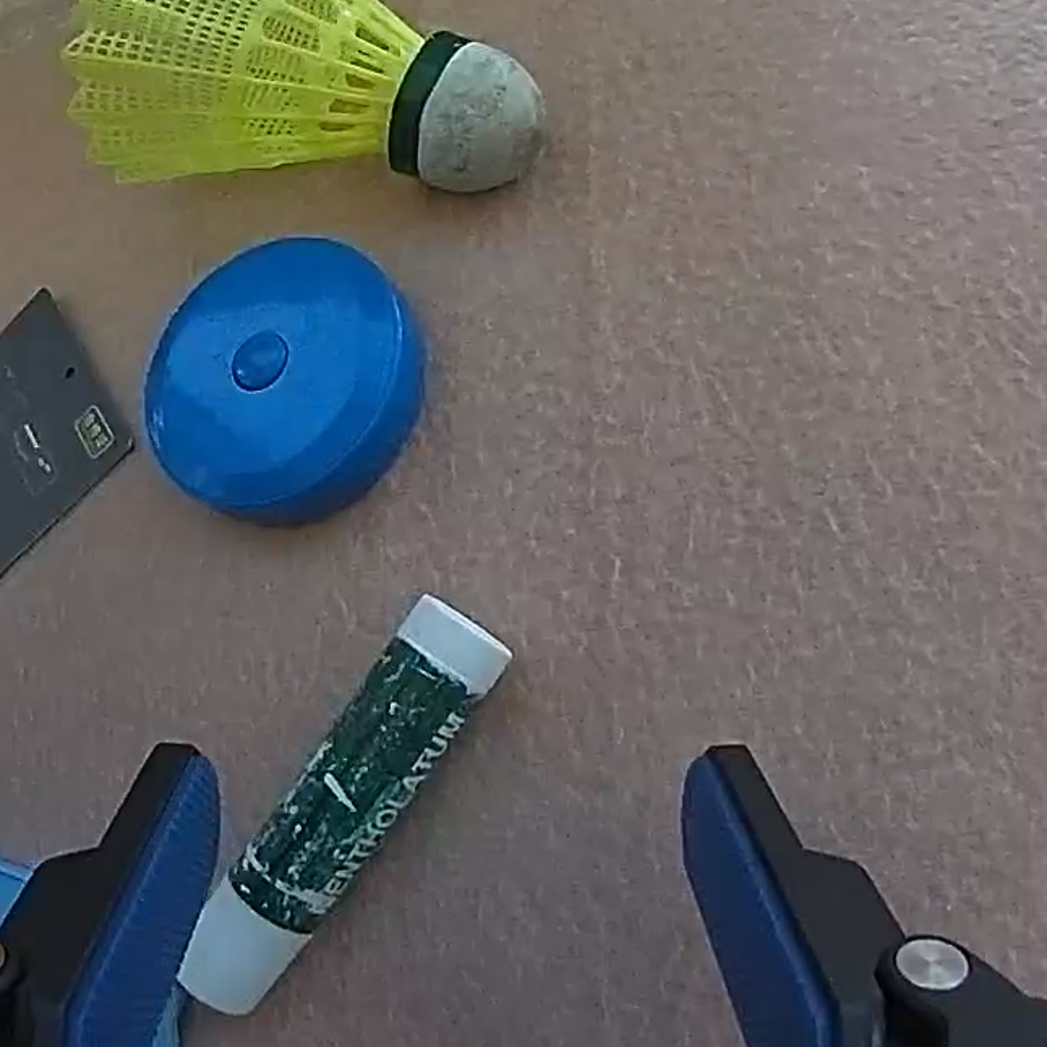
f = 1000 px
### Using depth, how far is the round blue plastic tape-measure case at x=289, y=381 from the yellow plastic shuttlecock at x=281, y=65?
5.6 cm

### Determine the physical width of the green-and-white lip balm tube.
1.6 cm

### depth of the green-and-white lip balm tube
13.7 cm

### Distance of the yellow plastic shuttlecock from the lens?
16.0 cm

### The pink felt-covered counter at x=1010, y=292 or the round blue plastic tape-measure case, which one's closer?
the pink felt-covered counter

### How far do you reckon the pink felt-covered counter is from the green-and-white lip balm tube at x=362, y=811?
12.7 cm

